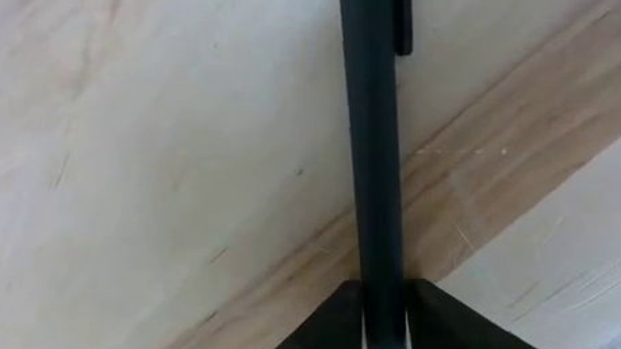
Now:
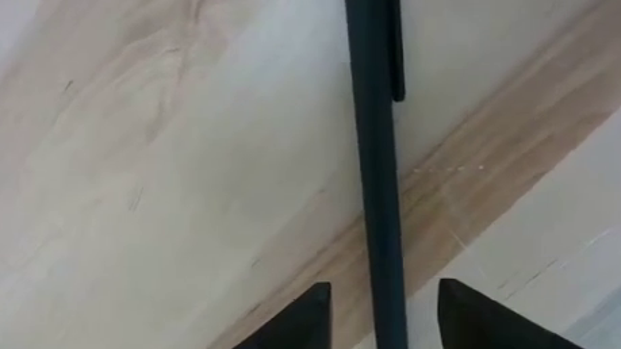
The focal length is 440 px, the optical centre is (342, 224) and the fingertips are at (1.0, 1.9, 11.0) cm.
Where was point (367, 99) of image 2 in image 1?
[363, 48]
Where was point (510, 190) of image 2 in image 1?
[541, 180]
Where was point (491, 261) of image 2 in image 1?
[507, 269]
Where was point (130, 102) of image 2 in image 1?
[44, 44]
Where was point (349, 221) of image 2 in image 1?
[334, 212]
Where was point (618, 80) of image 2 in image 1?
out of view
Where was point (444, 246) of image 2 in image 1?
[450, 248]
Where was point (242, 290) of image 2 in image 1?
[196, 294]
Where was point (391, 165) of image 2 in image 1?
[390, 141]
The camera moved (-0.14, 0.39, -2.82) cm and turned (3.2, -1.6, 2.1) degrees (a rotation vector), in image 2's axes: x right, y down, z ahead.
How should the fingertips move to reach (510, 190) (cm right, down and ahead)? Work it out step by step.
Match in image 1: (541, 180)
Lens distortion: small
Corrected for the turn = (541, 180) rotated by (-3.2, 1.6, -2.1) degrees = (554, 197)
Disparity in x = 554 - 510 = 44 px
Pixels from centre = 554 - 342 = 212 px
Depth = (focal length * move right - pixels from centre * move ahead) / disparity = (440 * (-0.14) - 212 * (-2.82)) / 44 = (-61.6 - (-597.84)) / 44 = 536.24 / 44 = 12.2 cm
Right of the camera = (x - centre x) * depth / focal length = (510 - 342) * 12.2 / 440 = 4.7 cm
Down from the camera = (y - centre y) * depth / focal length = (190 - 224) * 12.2 / 440 = -0.9 cm
Offset = (right, down, depth) - fingertips = (4.7, -0.9, 12.2) - (1.0, 1.9, 11.0) = (3.7, -2.8, 1.2) cm
Would closing now pinch that exact spot? no
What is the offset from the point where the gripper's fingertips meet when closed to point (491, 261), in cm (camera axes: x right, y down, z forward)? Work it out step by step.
Match in image 1: (507, 269)
Lens distortion: small
Corrected for the turn = (507, 269) rotated by (-3.2, 1.6, -2.1) degrees = (524, 288)
Disparity in x = 524 - 491 = 33 px
Pixels from centre = 524 - 342 = 182 px
Depth = (focal length * move right - pixels from centre * move ahead) / disparity = (440 * (-0.14) - 182 * (-2.82)) / 33 = (-61.6 - (-513.24)) / 33 = 451.64 / 33 = 13.7 cm
Right of the camera = (x - centre x) * depth / focal length = (491 - 342) * 13.7 / 440 = 4.6 cm
Down from the camera = (y - centre y) * depth / focal length = (261 - 224) * 13.7 / 440 = 1.2 cm
Offset = (right, down, depth) - fingertips = (4.6, 1.2, 13.7) - (1.0, 1.9, 11.0) = (3.6, -0.7, 2.7) cm
Would closing now pinch that exact spot? no
